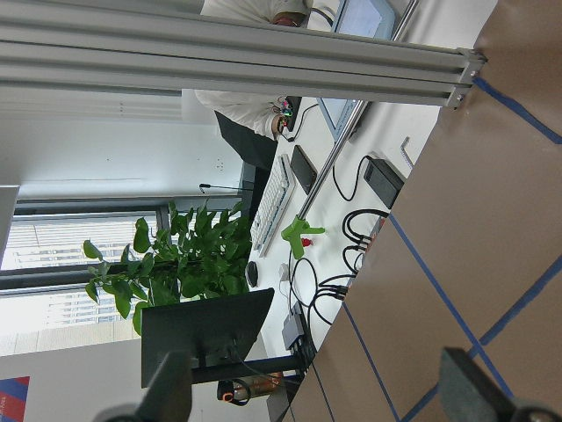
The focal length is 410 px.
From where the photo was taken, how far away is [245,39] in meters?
0.371

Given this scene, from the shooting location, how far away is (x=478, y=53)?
47.3cm

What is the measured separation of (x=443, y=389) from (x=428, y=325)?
0.474m

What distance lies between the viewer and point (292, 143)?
122.7 cm

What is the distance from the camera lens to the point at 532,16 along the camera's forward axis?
41.3 centimetres

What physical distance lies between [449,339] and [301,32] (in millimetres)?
426

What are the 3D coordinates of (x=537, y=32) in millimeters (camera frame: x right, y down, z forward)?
(257, -180, 409)

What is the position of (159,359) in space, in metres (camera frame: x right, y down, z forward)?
(-0.328, 0.394, 1.086)

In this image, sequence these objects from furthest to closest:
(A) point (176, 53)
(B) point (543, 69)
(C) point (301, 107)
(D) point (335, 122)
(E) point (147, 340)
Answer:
(C) point (301, 107)
(E) point (147, 340)
(D) point (335, 122)
(B) point (543, 69)
(A) point (176, 53)

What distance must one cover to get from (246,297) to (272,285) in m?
0.460

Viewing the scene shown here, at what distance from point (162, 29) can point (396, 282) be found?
49.3 cm

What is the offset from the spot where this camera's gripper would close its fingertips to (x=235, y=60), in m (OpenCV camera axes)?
(-0.056, -0.198, 0.220)

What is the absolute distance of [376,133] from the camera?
81.2cm

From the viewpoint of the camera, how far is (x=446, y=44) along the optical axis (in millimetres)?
628

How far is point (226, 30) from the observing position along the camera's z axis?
36.6 centimetres

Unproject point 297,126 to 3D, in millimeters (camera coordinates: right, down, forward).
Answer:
(41, -245, 1179)

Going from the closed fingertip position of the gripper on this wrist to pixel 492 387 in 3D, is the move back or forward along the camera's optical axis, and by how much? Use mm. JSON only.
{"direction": "back", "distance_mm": 44}

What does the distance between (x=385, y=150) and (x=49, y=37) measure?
0.602 metres

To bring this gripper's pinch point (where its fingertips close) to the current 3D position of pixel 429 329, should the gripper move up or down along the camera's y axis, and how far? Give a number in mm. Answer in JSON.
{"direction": "down", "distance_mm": 110}

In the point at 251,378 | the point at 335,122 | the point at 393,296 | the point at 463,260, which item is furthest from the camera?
the point at 251,378

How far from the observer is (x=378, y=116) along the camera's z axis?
807mm

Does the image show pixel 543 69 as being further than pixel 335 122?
No

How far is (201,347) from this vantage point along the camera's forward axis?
43.08 inches

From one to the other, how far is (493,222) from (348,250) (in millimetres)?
419

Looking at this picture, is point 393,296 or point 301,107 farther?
point 301,107

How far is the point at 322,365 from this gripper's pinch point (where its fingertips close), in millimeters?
809

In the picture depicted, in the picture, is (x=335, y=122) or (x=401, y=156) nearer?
(x=401, y=156)
